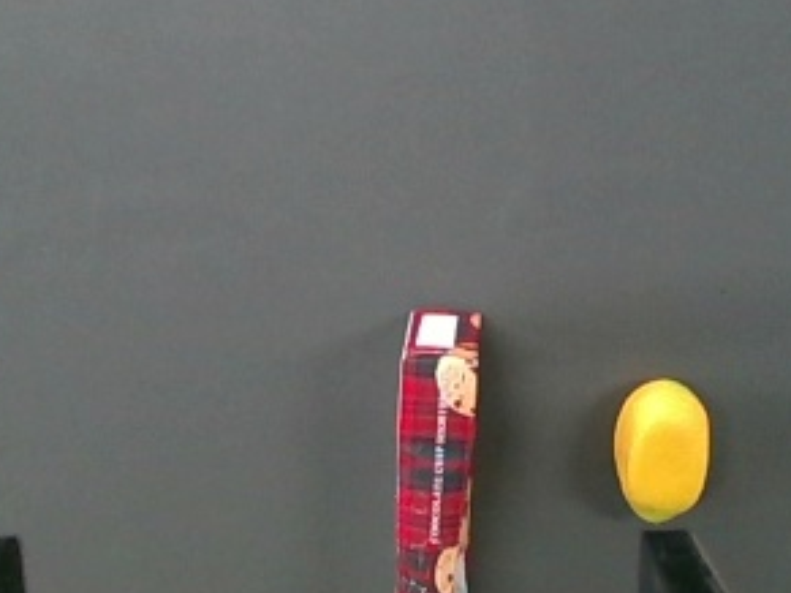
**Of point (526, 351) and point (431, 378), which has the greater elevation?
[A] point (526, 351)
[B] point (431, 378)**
B

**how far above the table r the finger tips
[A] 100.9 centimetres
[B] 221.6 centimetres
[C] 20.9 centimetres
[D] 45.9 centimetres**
D

